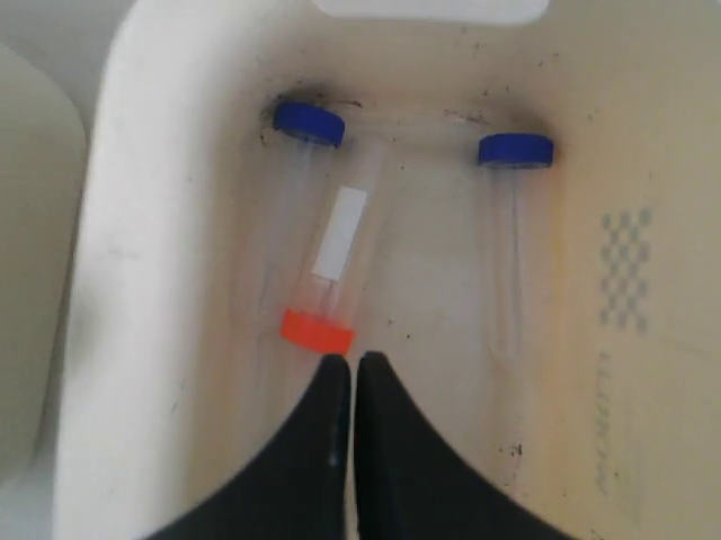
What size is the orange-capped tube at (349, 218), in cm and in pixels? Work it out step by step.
Actual size ≈ 10.9 cm
Edge pixels: (312, 348), (372, 141)
Apparent size = √((372 - 312)² + (348 - 141)²) = 216 px
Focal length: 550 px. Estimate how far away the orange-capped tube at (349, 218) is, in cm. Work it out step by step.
Distance from the camera = focal length × actual size / apparent size = 550 × 10.9 / 216 = 27.8 cm
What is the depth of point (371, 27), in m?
0.209
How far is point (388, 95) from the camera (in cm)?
27.3
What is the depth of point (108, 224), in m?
0.164
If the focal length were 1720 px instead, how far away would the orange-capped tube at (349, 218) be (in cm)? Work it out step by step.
Distance from the camera = focal length × actual size / apparent size = 1720 × 10.9 / 216 = 86.8 cm
